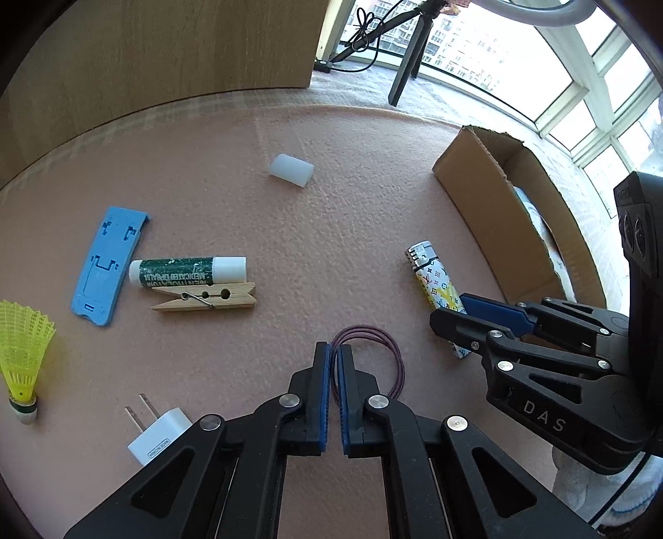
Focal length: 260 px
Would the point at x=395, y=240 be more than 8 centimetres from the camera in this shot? yes
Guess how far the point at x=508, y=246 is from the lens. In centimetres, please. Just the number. 17.8
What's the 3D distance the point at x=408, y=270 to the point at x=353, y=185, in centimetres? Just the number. 7.8
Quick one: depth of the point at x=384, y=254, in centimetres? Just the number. 17.4
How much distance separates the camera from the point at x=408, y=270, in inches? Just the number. 6.9
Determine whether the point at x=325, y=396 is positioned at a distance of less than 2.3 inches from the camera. no
